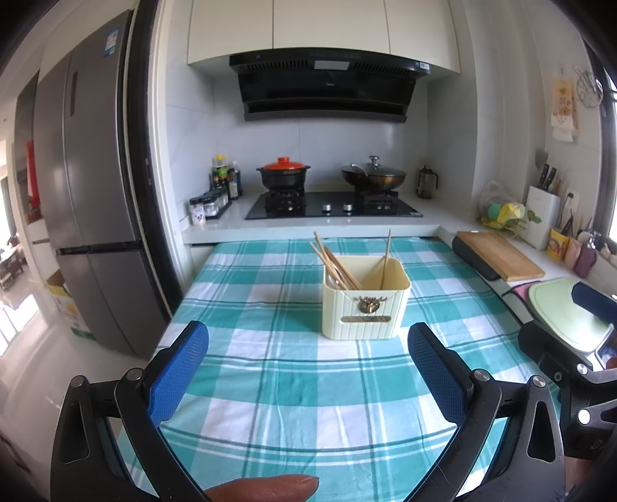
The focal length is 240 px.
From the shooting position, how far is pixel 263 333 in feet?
1.564

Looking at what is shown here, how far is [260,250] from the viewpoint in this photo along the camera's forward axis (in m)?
0.806

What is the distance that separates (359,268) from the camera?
50.8 centimetres

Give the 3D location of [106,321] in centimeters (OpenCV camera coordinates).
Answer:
(-120.0, 39.6, 101.2)

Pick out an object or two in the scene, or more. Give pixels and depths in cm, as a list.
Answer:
- cream plastic holder [365, 305]: 40.6 cm
- checked tablecloth [270, 386]: 36.0 cm

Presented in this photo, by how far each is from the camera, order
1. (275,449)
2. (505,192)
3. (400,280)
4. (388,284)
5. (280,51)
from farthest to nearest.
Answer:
(505,192), (280,51), (388,284), (400,280), (275,449)

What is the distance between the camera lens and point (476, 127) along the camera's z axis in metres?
0.741

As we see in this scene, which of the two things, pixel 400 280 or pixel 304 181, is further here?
pixel 304 181

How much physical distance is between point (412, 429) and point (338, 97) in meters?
1.286

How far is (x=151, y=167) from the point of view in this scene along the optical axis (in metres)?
0.654

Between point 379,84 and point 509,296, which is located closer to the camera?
point 509,296

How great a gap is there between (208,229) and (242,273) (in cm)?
30.0

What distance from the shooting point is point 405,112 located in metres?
1.056

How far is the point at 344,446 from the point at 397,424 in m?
0.089

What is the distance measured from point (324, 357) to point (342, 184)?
1122mm

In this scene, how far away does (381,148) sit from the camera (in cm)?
124.5

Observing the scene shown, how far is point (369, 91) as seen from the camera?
38.08 inches

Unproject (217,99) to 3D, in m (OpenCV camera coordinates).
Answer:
(-0.506, -0.894, 1.080)
